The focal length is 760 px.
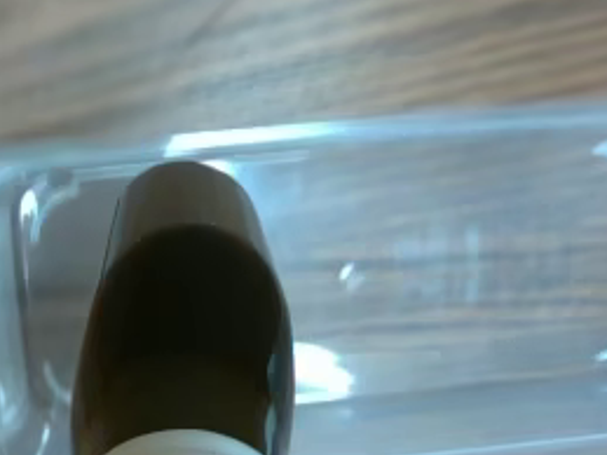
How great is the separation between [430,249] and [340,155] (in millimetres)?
60

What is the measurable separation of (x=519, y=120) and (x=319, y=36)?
0.100m

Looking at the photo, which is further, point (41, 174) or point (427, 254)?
point (427, 254)

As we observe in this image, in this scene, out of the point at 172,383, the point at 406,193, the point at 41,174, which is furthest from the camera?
the point at 406,193

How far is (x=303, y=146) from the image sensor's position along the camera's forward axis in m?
0.347

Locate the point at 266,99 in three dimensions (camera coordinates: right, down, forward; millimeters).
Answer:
(-18, -56, 341)

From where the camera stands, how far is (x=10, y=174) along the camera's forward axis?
31.7cm

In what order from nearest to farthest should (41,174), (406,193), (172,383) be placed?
(172,383) → (41,174) → (406,193)

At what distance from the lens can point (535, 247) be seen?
376mm

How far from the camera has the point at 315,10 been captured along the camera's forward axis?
0.344 metres

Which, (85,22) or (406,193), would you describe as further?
(406,193)

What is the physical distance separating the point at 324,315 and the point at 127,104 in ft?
0.427

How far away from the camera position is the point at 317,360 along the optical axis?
35.6cm

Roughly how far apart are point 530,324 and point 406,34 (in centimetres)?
14.8

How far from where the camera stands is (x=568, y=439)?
1.275 ft

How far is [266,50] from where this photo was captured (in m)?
0.340

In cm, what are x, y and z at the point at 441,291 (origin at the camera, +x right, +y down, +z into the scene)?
(6.2, 3.0, 36.7)

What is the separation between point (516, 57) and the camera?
0.367 m

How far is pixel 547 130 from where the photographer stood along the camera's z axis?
1.224ft

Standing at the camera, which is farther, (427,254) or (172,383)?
(427,254)

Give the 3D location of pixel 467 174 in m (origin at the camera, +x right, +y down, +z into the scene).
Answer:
(0.073, -0.024, 0.366)

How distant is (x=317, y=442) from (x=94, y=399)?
275 mm

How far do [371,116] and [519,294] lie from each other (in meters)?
0.110
